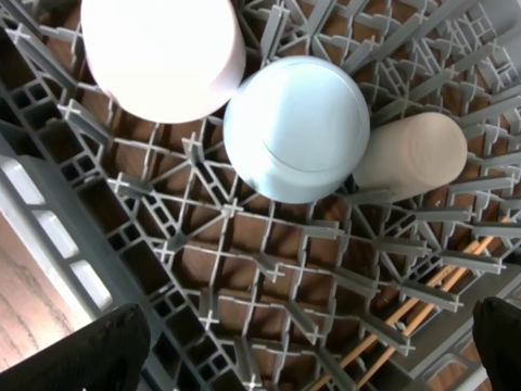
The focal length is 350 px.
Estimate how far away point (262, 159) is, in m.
0.248
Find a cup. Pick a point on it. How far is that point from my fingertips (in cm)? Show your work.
Where the fingertips would meet: at (301, 320), depth ≈ 9.5 cm
Cup: at (296, 121), depth ≈ 25.2 cm
Forward = object depth − fingertip depth = 25.2 − 9.5 = 15.7 cm
Right of the fingertips ≈ -0.5 cm
Down from the fingertips ≈ -8.7 cm
Distance = √(forward² + right² + down²) = √(15.7² + (-0.5)² + (-8.7)²) = 18.0 cm
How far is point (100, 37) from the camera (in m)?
0.227
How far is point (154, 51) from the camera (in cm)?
23.6
